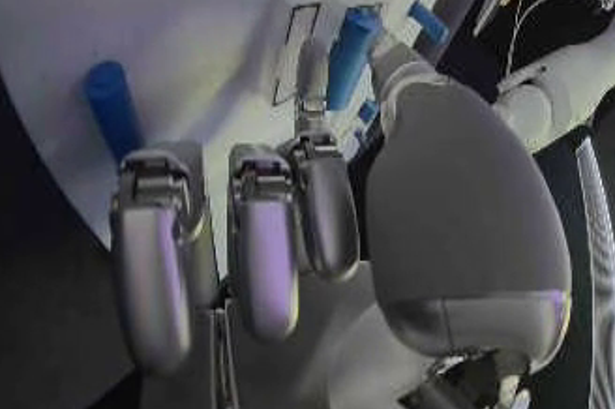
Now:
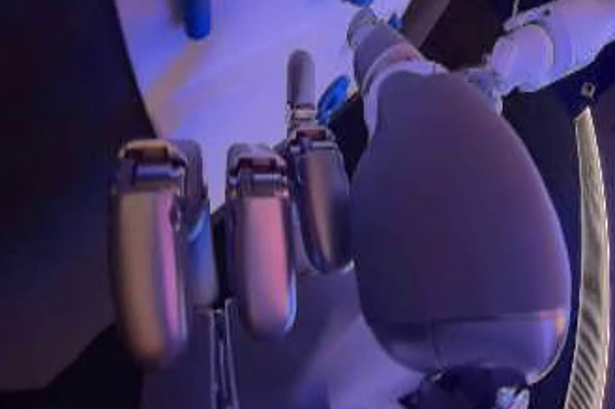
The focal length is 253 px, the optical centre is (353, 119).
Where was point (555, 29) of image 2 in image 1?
[552, 85]
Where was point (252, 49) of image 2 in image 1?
[215, 169]
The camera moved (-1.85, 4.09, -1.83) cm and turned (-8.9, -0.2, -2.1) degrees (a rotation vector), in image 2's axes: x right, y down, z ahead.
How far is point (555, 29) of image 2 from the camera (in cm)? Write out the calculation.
Same point in image 1: (552, 85)
Lens distortion: too large to triangulate
Estimated depth ~ 33.5 cm
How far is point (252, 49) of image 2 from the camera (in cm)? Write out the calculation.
Same point in image 1: (215, 169)
Lens distortion: too large to triangulate
Estimated depth ~ 17.6 cm
